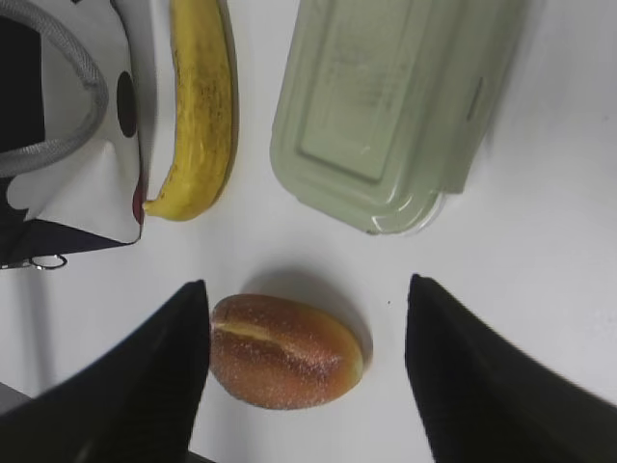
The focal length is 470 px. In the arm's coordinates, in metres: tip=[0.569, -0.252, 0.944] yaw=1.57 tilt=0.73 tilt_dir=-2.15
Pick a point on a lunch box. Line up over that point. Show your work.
Lunch box: at (386, 107)
Spot straight below the gripper: (483, 247)
Offset right in the picture ≈ -0.027 m
Offset up in the picture ≈ 0.069 m
Picture right, in the arm's axes = (cos(yaw), sin(yaw)) = (cos(1.57), sin(1.57)) = (0.001, 1.000)
Picture up, in the arm's axes = (-sin(yaw), cos(yaw)) = (-1.000, 0.001)
Move = offset right × picture right + offset up × picture up = -0.027 × (0.001, 1.000) + 0.069 × (-1.000, 0.001) = (-0.069, -0.027) m
Target = tip + move = (0.569, -0.252) + (-0.069, -0.027) = (0.500, -0.279) m
Length of the move = √((-0.069)² + (-0.027)²) = 0.074 m
Lined up already (within 0.02 m)? 0.074 ≥ 0.02, so no
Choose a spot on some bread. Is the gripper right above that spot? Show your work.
Bread: at (285, 351)
Spot straight below the gripper: (483, 247)
Offset right in the picture ≈ -0.099 m
Offset up in the picture ≈ -0.063 m
Picture right, in the arm's axes = (cos(yaw), sin(yaw)) = (cos(1.57), sin(1.57)) = (0.001, 1.000)
Picture up, in the arm's axes = (-sin(yaw), cos(yaw)) = (-1.000, 0.001)
Move = offset right × picture right + offset up × picture up = -0.099 × (0.001, 1.000) + (-0.063) × (-1.000, 0.001) = (0.063, -0.099) m
Target = tip + move = (0.569, -0.252) + (0.063, -0.099) = (0.632, -0.351) m
Length of the move = √(0.063² + (-0.099)²) = 0.117 m
Lined up (within 0.02 m)? 0.117 ≥ 0.02, so no
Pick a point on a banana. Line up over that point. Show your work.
Banana: at (202, 107)
Spot straight below the gripper: (483, 247)
Offset right in the picture ≈ -0.186 m
Offset up in the picture ≈ 0.089 m
Picture right, in the arm's axes = (cos(yaw), sin(yaw)) = (cos(1.57), sin(1.57)) = (0.001, 1.000)
Picture up, in the arm's axes = (-sin(yaw), cos(yaw)) = (-1.000, 0.001)
Move = offset right × picture right + offset up × picture up = -0.186 × (0.001, 1.000) + 0.089 × (-1.000, 0.001) = (-0.089, -0.186) m
Target = tip + move = (0.569, -0.252) + (-0.089, -0.186) = (0.480, -0.438) m
Length of the move = √((-0.089)² + (-0.186)²) = 0.206 m
Lined up already (within 0.02 m)? 0.206 ≥ 0.02, so no
